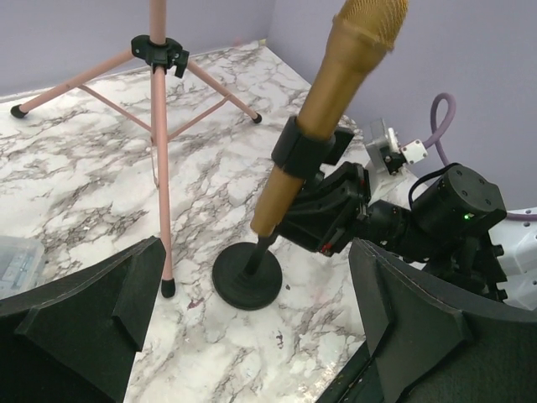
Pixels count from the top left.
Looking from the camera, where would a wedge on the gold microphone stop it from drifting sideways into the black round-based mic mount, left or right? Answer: Left.
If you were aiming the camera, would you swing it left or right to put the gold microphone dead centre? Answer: Right.
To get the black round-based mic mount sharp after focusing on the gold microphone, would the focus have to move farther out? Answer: Yes.
